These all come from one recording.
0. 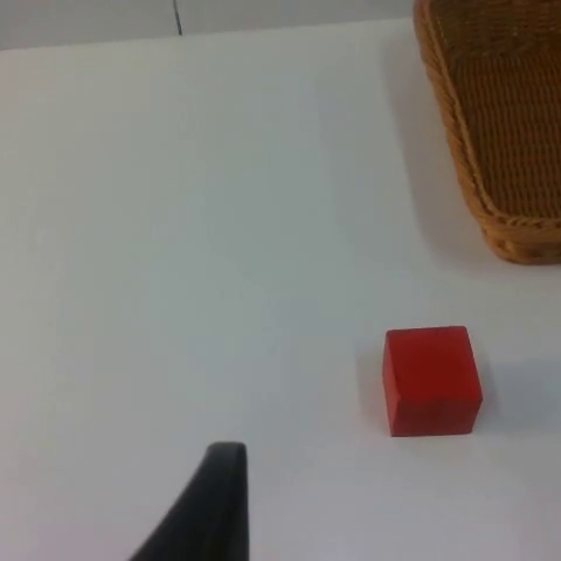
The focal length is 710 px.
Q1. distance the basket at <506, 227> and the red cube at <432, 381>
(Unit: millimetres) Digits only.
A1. 120

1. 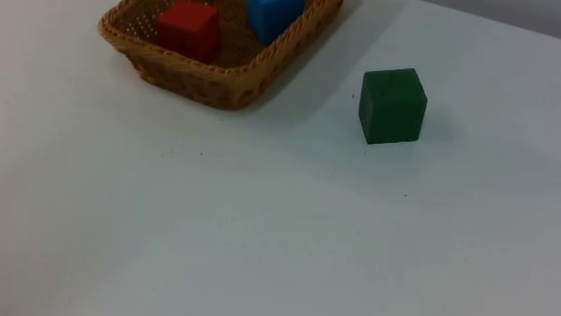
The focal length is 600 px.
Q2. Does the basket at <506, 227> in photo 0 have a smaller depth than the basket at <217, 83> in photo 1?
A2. yes

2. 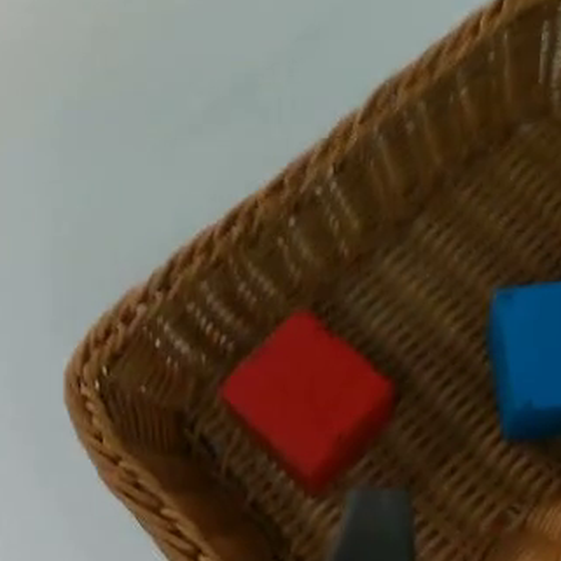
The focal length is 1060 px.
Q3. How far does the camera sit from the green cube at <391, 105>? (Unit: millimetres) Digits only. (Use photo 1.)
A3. 543

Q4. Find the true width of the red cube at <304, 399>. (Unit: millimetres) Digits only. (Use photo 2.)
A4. 60

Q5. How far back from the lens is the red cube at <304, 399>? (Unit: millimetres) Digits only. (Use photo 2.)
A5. 408

